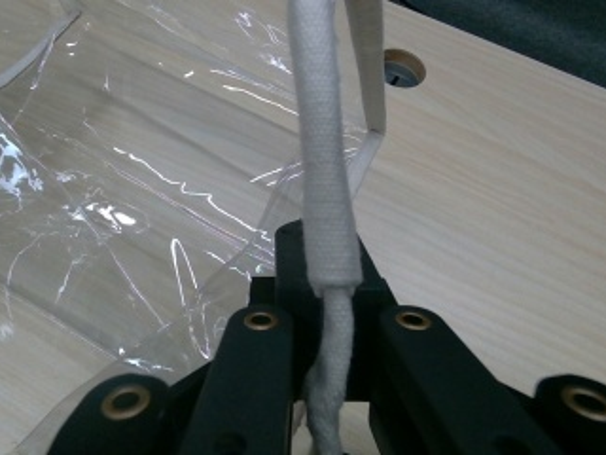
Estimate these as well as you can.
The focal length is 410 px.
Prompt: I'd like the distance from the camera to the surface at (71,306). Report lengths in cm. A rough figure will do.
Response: Around 26 centimetres.

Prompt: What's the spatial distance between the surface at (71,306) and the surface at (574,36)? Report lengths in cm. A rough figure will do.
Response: Around 174 centimetres.

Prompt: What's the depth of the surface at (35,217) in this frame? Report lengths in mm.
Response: Around 279 millimetres.

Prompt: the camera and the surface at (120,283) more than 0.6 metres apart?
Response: No.

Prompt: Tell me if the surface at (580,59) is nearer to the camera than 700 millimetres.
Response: No.

